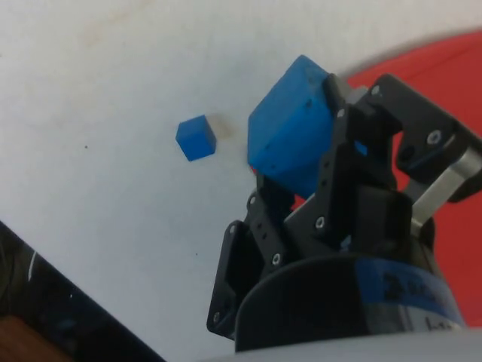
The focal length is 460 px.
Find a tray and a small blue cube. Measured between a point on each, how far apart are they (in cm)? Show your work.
Tray: at (445, 84), depth ≈ 41.1 cm
Small blue cube: at (196, 138), depth ≈ 43.2 cm
Difference in the image plane ≈ 22.9 cm
Depth difference = 43.2 − 41.1 = 2.1 cm
Total distance = √(difference in the image plane² + depth difference²) = √(22.9² + 2.1²) = 23.0 cm
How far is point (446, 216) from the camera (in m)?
0.505
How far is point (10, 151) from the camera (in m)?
0.491
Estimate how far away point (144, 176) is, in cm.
49.9
